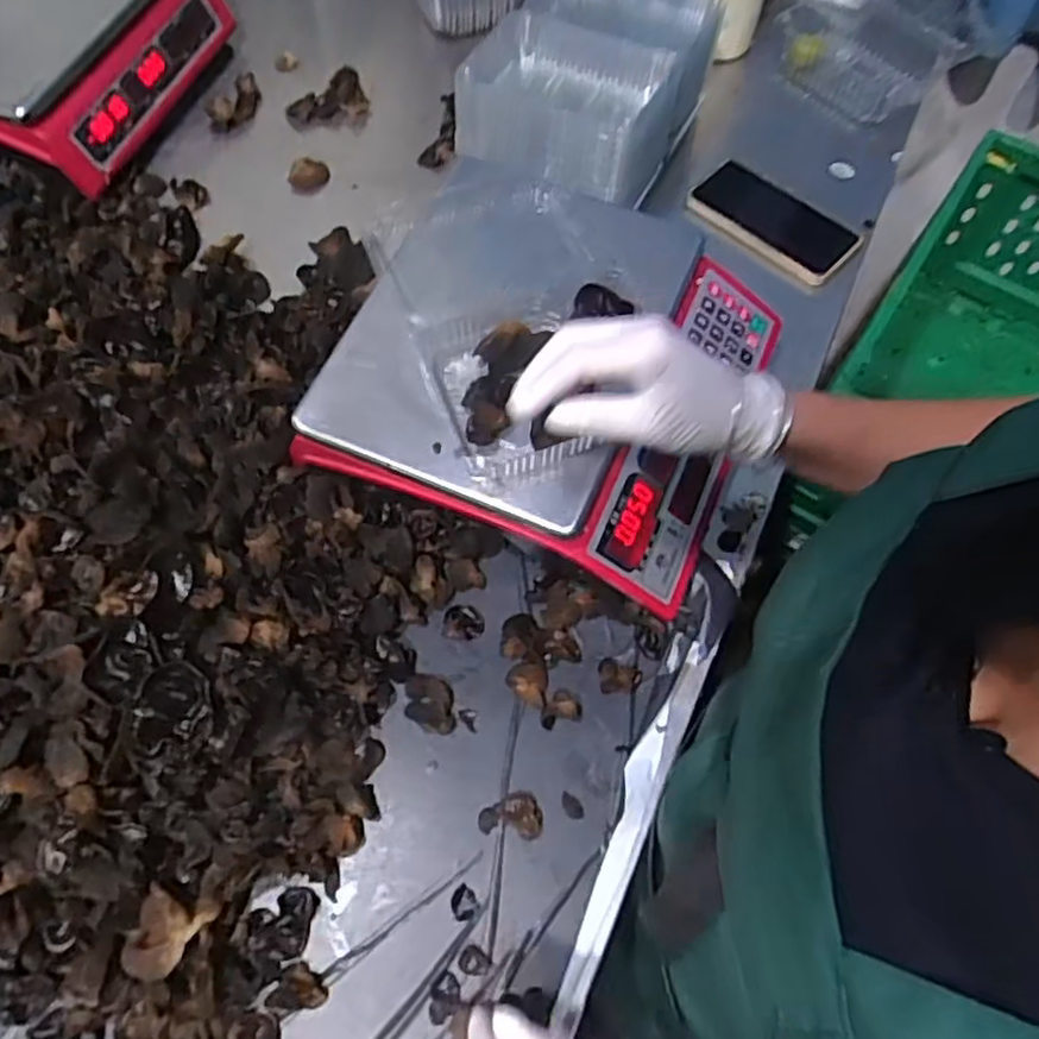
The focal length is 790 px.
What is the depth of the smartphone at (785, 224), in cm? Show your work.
Edge pixels: (700, 183), (842, 267)
Real size across the view: about 16.3 cm
Size in pixels = sqrt((842 - 700)^2 + (267 - 183)^2) = 165 px
Distance = focal length * real size / size in pixels = 790 * 16.3 / 165 = 78.0 cm
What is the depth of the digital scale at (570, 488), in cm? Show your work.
Edge pixels: (353, 317), (729, 479)
Real size across the view: about 32.2 cm
Size in pixels = sqrt((729 - 353)^2 + (479 - 317)^2) = 409 px
Distance = focal length * real size / size in pixels = 790 * 32.2 / 409 = 62.2 cm
